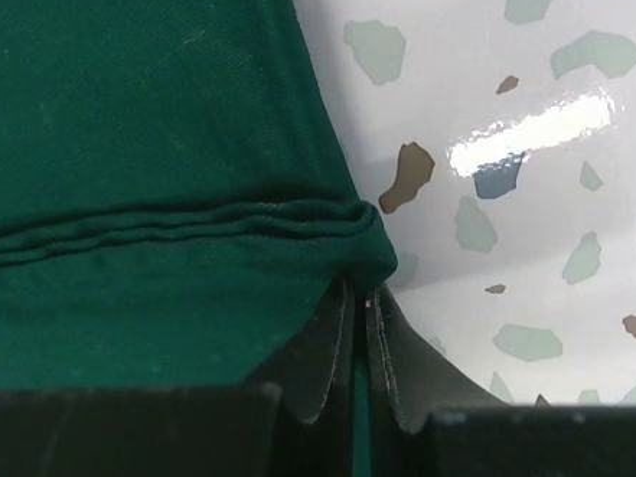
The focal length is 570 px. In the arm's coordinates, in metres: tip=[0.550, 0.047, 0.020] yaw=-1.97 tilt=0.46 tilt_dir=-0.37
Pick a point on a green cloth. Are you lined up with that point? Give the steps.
Green cloth: at (129, 209)
Spot straight below the gripper: (361, 288)
Offset right in the picture ≈ -0.058 m
Offset up in the picture ≈ 0.023 m
Picture right, in the arm's axes = (cos(yaw), sin(yaw)) = (cos(-1.97), sin(-1.97)) = (-0.389, -0.921)
Picture up, in the arm's axes = (-sin(yaw), cos(yaw)) = (0.921, -0.389)
Move = offset right × picture right + offset up × picture up = -0.058 × (-0.389, -0.921) + 0.023 × (0.921, -0.389) = (0.044, 0.044) m
Target = tip + move = (0.550, 0.047) + (0.044, 0.044) = (0.594, 0.091) m
Length of the move = √(0.044² + 0.044²) = 0.062 m
Lined up (within 0.02 m)? 0.062 ≥ 0.02, so no
